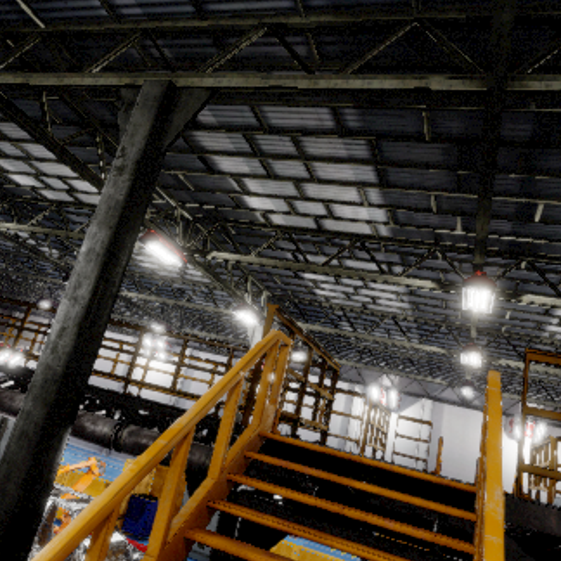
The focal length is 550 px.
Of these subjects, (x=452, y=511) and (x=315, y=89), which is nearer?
(x=452, y=511)

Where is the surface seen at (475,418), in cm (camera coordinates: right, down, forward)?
(1103, 756, 3322)

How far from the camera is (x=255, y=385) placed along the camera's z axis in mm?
6171

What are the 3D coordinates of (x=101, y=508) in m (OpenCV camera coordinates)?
(-1.03, 1.27, 3.33)

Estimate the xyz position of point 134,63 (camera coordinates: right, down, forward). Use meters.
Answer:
(-2.41, -3.60, 8.65)

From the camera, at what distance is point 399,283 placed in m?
13.2

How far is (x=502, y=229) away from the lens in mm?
11740

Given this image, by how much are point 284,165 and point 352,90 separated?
4946 millimetres

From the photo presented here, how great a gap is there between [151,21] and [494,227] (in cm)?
805

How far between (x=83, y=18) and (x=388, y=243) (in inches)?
337

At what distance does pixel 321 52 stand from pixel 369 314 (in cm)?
1543

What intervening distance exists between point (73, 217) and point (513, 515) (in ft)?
54.5

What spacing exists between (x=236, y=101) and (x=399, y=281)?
6.25 meters

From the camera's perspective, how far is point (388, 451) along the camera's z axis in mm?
33963

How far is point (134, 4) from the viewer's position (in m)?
7.26

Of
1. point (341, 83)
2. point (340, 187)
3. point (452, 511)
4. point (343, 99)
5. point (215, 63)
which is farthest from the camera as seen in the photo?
point (340, 187)

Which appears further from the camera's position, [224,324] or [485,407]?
[224,324]

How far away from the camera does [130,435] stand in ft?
33.4

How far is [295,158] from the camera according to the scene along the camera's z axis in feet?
34.7

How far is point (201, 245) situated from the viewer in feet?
59.4

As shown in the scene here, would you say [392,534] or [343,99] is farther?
[343,99]

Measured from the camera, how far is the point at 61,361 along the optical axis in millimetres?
5969

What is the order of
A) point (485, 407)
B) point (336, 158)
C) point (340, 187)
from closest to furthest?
point (485, 407), point (336, 158), point (340, 187)
